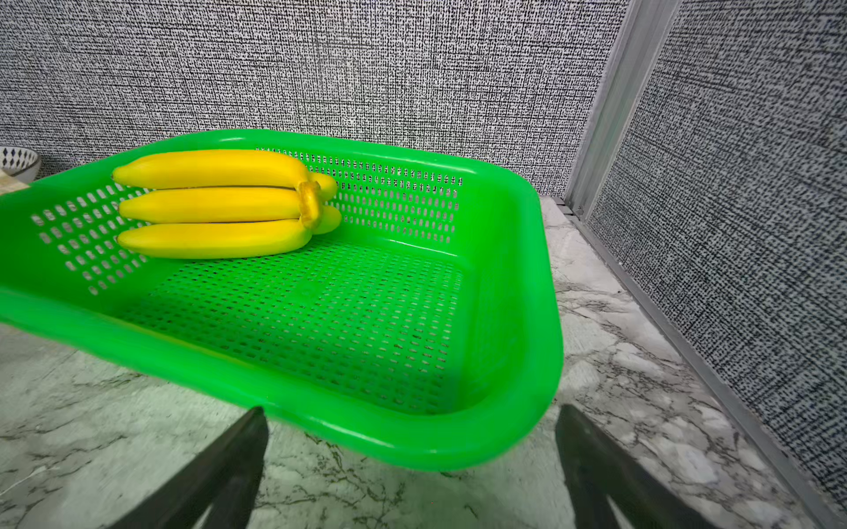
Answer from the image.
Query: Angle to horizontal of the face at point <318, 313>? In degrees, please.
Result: 1 degree
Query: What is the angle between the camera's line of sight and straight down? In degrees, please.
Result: 53 degrees
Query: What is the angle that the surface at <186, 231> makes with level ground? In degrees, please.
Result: 40 degrees
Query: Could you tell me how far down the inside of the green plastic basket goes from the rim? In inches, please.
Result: 4 in
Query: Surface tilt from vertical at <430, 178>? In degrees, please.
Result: 1 degree
